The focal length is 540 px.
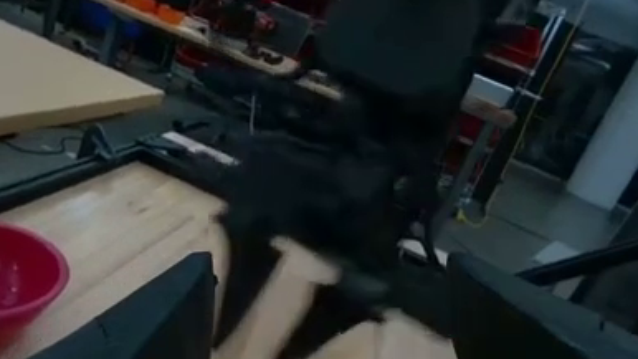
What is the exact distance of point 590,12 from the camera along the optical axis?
15.573 feet

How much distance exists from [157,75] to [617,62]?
3888 millimetres

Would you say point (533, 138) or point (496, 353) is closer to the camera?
point (496, 353)

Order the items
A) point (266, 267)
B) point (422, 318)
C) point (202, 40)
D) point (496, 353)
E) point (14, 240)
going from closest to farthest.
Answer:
point (496, 353) < point (422, 318) < point (266, 267) < point (14, 240) < point (202, 40)

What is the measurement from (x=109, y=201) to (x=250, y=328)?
0.251 metres

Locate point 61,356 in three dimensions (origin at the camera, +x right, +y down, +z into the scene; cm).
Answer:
(-3.1, 2.1, 6.2)

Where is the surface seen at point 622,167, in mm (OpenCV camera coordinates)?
(2687, -102, 4873)

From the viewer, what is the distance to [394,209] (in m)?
0.286

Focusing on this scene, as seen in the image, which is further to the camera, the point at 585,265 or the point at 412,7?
the point at 585,265

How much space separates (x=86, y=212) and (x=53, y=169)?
0.081 metres

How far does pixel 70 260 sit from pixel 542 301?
49.0cm

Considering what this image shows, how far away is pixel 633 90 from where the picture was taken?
15.682 feet

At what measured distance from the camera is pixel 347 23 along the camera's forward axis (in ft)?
0.734

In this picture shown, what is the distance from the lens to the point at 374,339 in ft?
1.868

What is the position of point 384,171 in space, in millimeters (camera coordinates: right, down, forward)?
(32, -4, 271)

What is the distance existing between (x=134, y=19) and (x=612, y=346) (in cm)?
336.2

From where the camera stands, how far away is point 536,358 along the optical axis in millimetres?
76

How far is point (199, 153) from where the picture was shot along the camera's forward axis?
864 mm

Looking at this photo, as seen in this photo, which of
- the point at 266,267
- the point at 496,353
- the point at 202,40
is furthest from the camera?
the point at 202,40

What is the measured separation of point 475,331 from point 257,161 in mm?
164

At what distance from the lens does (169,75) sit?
389.5cm

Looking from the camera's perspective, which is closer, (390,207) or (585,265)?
(390,207)

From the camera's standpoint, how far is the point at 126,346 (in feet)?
0.214
